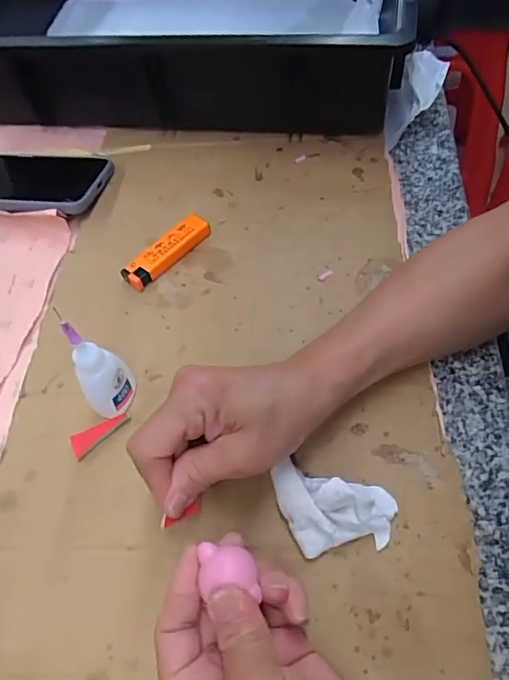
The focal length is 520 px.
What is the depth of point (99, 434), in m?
0.342
